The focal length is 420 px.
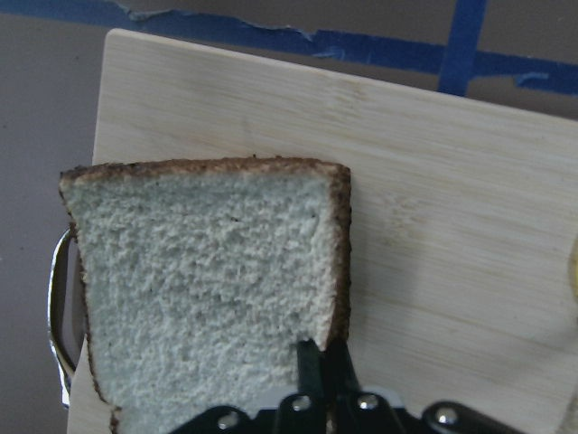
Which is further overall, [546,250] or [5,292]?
[5,292]

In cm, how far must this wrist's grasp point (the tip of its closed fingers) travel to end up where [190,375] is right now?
5.1

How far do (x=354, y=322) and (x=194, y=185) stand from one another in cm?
7.7

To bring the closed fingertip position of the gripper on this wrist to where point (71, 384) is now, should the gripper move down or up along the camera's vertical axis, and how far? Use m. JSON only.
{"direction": "down", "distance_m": 0.020}

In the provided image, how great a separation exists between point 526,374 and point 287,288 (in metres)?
0.090

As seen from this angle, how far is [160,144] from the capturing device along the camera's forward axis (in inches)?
6.29

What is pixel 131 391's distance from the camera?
0.166m

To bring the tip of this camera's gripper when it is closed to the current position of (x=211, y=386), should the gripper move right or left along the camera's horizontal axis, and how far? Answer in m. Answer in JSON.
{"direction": "left", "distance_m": 0.042}

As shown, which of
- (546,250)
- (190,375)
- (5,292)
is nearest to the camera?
(546,250)

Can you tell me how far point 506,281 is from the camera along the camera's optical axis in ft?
0.467

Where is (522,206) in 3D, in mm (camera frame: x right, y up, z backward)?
(75, 2, -136)

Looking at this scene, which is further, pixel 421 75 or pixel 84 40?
pixel 84 40

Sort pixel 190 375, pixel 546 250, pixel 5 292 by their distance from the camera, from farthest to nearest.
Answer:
1. pixel 5 292
2. pixel 190 375
3. pixel 546 250

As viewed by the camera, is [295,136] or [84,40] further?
[84,40]

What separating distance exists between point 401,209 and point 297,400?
2.78 inches

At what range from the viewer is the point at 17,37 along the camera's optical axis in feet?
0.596

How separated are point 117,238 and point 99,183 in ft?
0.067

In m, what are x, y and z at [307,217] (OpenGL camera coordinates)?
(0.004, -0.001, -0.136)

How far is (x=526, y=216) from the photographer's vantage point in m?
0.137

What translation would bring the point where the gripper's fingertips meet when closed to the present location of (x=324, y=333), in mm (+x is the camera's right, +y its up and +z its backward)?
(0, 19, 14)

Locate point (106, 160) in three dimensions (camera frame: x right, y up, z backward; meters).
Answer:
(-0.075, 0.021, -0.167)

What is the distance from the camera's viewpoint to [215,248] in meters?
0.146

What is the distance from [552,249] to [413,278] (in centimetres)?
4.6

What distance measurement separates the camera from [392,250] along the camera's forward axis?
148 millimetres

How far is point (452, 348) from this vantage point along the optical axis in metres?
0.151

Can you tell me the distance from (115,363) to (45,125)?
0.109 metres

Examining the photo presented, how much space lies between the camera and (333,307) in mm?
143
